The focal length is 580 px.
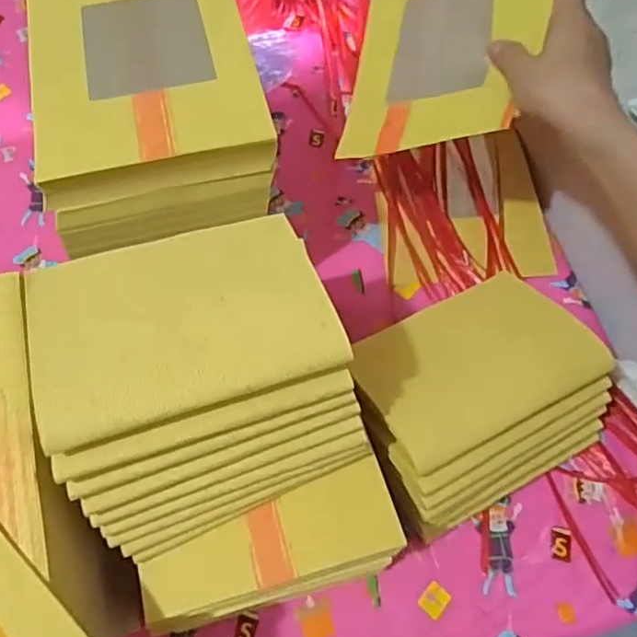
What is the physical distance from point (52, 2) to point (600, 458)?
22.26 inches

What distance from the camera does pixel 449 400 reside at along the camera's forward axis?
0.400m

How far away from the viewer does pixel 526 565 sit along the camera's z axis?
1.527ft

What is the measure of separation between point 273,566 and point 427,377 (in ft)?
0.519

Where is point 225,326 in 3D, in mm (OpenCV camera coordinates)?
(-52, 4, 322)

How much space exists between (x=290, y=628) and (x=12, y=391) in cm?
26.8

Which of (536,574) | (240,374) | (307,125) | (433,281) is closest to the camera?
(240,374)

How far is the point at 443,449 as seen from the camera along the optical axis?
38.4cm

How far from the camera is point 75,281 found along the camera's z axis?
0.333m

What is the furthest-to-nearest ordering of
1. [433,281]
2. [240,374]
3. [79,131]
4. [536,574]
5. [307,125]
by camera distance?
1. [307,125]
2. [433,281]
3. [536,574]
4. [79,131]
5. [240,374]

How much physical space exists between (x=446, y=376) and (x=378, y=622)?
7.64 inches

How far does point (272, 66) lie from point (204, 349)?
17.14 inches

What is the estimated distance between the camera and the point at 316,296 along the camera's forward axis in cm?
32.8

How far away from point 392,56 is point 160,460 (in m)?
0.394

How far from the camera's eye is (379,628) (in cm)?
45.0

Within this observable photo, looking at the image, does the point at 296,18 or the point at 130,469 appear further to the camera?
the point at 296,18

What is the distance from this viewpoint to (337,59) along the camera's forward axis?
0.659 meters

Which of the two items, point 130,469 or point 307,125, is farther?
point 307,125

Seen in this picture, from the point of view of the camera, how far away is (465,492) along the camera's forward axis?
0.424m

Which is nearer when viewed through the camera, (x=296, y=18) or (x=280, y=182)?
(x=280, y=182)

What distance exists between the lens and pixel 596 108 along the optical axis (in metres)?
0.350

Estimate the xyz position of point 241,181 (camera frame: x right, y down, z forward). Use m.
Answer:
(-0.056, -0.100, 0.416)

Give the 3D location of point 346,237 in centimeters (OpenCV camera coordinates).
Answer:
(2.7, -8.1, 57.9)
